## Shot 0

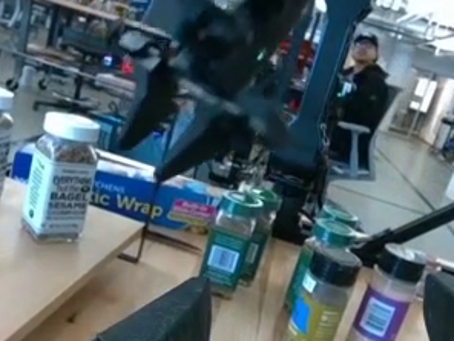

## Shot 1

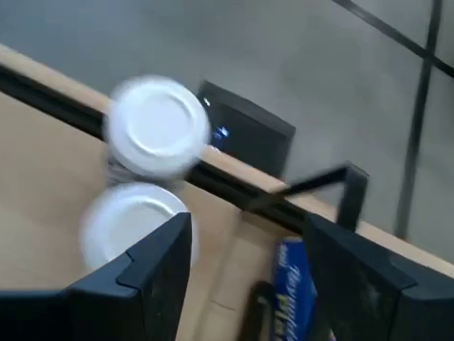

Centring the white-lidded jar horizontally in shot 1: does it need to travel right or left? right
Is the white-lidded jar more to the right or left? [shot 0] left
